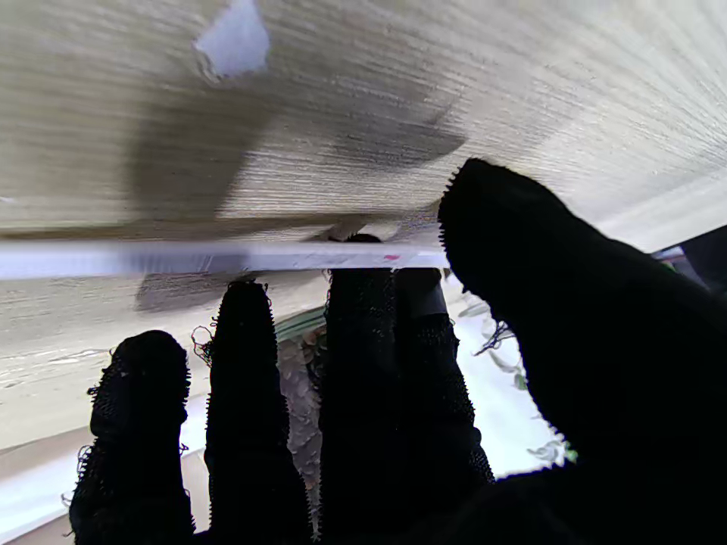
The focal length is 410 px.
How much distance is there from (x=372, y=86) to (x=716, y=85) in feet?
0.341

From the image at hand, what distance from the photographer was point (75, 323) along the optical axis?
124 mm

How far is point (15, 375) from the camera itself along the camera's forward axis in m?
0.156

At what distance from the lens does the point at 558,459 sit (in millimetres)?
887

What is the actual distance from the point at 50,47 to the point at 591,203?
21.4 centimetres

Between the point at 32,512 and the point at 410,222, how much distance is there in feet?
1.625

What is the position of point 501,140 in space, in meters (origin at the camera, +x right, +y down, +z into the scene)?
(0.033, -0.031, 0.099)

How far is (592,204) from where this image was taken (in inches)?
7.93

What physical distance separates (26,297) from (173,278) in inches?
1.30

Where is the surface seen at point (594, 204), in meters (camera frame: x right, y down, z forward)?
(0.112, -0.033, 0.204)

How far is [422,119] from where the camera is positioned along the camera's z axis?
0.257 ft

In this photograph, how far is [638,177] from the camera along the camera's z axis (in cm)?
18.2

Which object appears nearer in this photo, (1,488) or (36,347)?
(36,347)

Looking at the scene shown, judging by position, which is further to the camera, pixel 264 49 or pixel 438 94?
pixel 438 94

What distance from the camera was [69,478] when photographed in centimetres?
42.0

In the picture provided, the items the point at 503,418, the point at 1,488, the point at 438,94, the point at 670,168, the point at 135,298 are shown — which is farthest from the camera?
the point at 503,418

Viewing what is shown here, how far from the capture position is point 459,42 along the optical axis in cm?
6.2

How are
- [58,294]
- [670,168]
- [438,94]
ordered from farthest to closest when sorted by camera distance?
1. [670,168]
2. [58,294]
3. [438,94]

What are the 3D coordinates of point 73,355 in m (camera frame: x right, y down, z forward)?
(-0.112, 0.032, 0.156)

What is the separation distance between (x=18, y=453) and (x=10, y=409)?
26.8 centimetres

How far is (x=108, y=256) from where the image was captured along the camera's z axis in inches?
3.30

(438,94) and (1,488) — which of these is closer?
(438,94)
